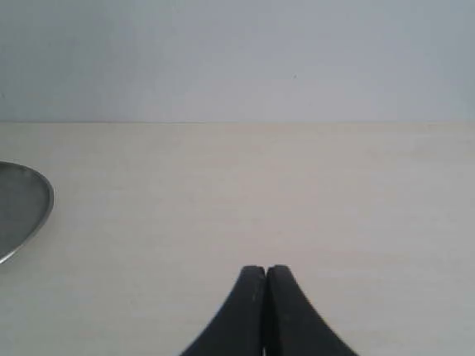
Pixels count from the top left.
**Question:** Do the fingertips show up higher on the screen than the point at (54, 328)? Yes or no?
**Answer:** Yes

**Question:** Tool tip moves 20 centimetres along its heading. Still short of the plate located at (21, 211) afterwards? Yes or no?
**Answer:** Yes

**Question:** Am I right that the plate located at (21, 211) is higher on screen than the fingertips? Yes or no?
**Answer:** Yes

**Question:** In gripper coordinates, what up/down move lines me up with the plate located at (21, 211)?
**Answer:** 11.1 centimetres down

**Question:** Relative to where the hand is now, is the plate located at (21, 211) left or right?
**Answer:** Left

